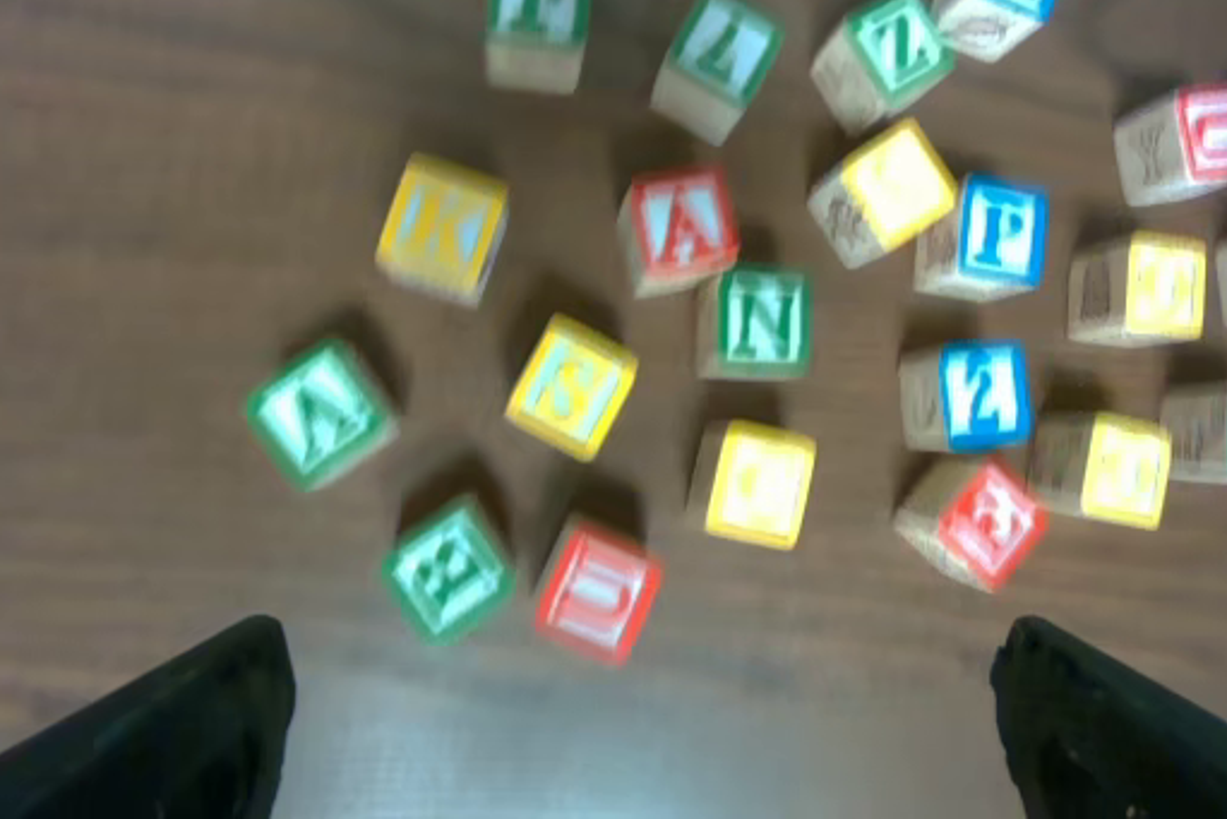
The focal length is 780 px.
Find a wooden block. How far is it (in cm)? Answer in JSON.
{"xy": [579, 371], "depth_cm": 23.3}
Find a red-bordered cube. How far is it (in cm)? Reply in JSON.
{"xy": [601, 570], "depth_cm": 23.1}
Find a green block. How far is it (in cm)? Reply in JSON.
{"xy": [447, 570], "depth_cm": 22.5}
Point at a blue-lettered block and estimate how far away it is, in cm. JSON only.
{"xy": [980, 250], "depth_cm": 25.4}
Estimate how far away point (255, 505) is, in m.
0.247
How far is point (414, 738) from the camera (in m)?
0.250
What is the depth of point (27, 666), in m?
0.235
